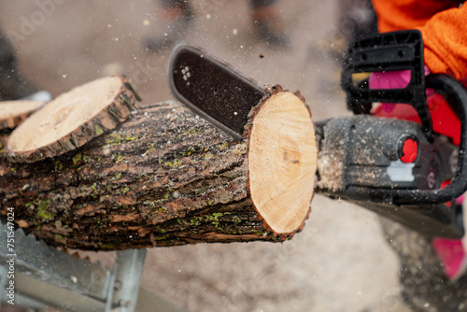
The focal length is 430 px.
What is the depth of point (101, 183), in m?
0.664
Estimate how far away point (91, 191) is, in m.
0.670
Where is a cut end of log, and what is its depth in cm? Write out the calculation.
Pixel: (282, 163)
Endpoints: (282, 92), (282, 234)
Size in pixels = 234 - 92 = 142 px
True size ≈ 21.0 cm
Depth = focal length · true size / size in pixels = 430 · 21.0 / 142 = 63.6 cm
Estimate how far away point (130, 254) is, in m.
0.756
